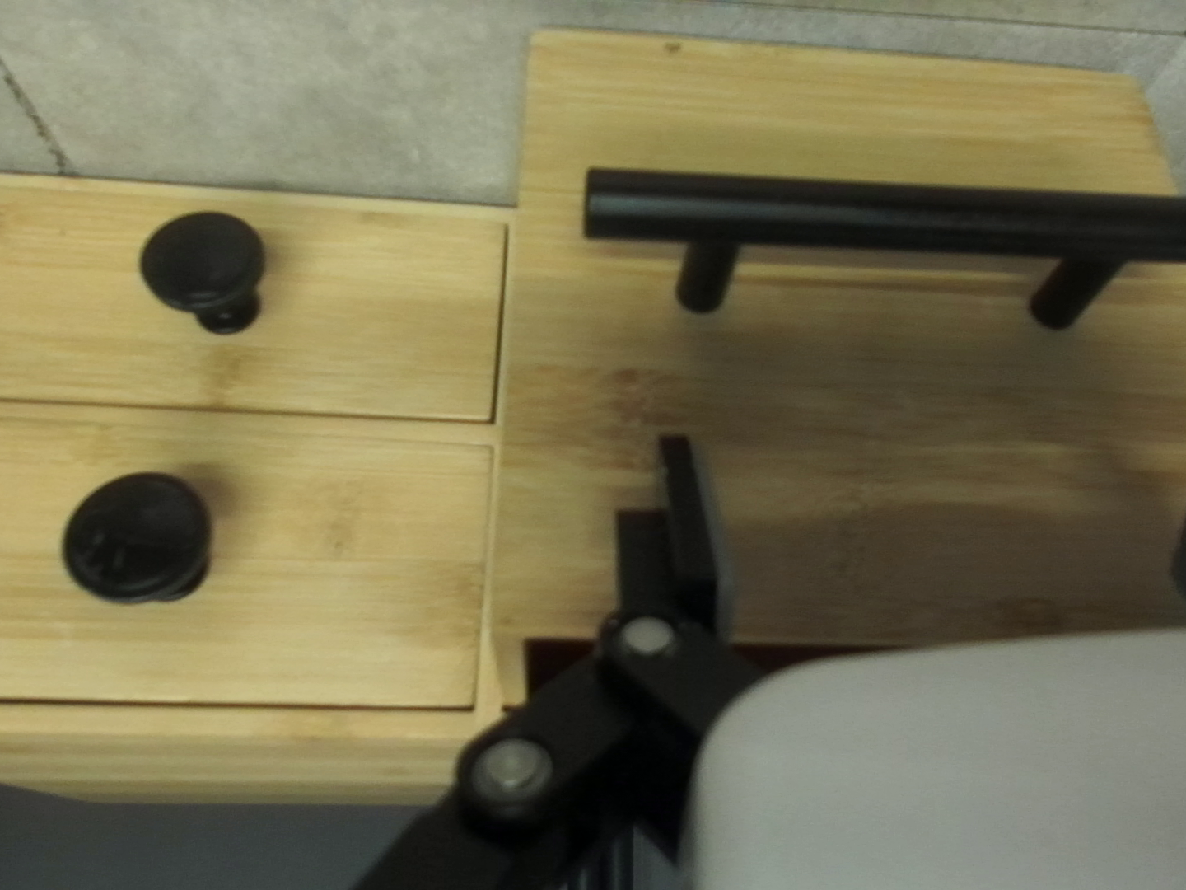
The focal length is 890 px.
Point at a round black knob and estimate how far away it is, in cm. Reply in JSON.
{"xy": [203, 261], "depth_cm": 22.8}
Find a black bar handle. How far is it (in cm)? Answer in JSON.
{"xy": [911, 215], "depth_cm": 15.3}
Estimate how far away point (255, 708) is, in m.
0.20
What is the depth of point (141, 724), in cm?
19.8
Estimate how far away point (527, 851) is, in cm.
9.5
